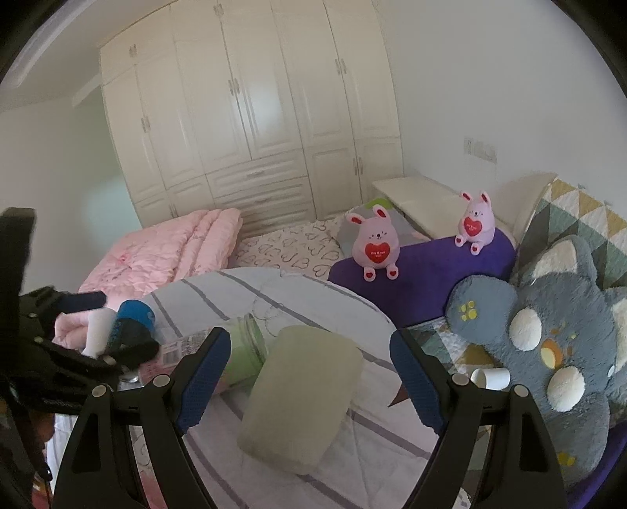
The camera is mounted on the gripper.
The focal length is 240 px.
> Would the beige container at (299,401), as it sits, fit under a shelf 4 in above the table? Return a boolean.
true
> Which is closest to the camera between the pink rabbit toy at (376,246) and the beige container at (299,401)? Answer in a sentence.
Between the pink rabbit toy at (376,246) and the beige container at (299,401), the one that comes first in depth is the beige container.
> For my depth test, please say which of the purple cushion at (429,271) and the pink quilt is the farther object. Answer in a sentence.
Between the purple cushion at (429,271) and the pink quilt, the one lying at greater depth is the pink quilt.
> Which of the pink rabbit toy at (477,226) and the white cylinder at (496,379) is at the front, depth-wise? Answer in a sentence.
Of the pink rabbit toy at (477,226) and the white cylinder at (496,379), the one in front from the camera's view is the white cylinder.
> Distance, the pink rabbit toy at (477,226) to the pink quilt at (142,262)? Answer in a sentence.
Taking depth into account, the pink rabbit toy at (477,226) and the pink quilt at (142,262) are 51 in apart.
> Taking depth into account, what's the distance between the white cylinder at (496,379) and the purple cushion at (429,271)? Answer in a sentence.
A string stretched from the white cylinder at (496,379) to the purple cushion at (429,271) would measure 12 in.
